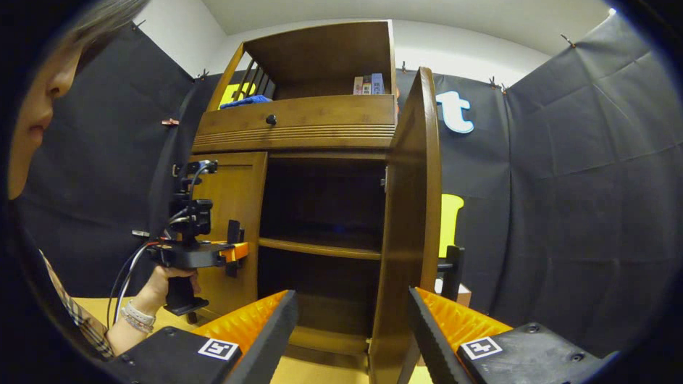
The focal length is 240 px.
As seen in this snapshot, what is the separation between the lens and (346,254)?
46.1cm

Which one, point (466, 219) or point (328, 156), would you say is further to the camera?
point (466, 219)

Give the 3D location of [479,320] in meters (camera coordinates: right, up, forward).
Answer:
(0.066, -0.072, 0.082)

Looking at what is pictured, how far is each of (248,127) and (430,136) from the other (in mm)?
497

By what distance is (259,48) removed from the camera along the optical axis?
0.78 m

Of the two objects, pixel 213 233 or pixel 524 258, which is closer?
pixel 213 233

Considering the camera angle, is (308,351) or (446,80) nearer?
(308,351)

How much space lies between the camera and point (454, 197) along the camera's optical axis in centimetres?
96.1

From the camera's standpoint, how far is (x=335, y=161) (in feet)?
1.73

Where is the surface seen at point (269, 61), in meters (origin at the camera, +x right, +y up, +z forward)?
(-0.340, 0.675, 0.869)

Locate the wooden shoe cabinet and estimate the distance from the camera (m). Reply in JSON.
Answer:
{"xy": [299, 121], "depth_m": 0.515}

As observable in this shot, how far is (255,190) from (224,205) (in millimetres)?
98

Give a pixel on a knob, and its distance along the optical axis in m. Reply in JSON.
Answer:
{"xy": [271, 119], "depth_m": 0.512}

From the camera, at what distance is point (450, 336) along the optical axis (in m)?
0.08

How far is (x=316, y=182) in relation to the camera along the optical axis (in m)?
0.86

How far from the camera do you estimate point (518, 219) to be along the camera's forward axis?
2.738ft

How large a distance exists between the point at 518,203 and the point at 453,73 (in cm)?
96.8

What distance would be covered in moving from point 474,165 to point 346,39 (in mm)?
848

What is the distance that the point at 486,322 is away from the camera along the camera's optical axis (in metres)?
0.08
